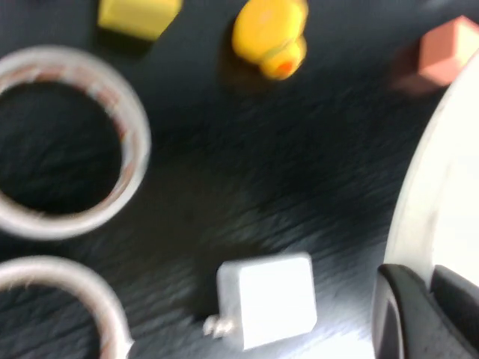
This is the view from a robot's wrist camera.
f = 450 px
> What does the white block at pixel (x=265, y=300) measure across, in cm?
6.3 centimeters or so.
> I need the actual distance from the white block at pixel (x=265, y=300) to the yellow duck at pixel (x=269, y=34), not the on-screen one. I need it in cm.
~17.5 centimeters
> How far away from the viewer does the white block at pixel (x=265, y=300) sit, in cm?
Approximately 27.8 centimeters.
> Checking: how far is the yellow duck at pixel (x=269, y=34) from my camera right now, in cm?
30.5 centimeters, roughly.
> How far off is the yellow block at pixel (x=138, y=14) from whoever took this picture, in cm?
27.5 centimeters from the camera.
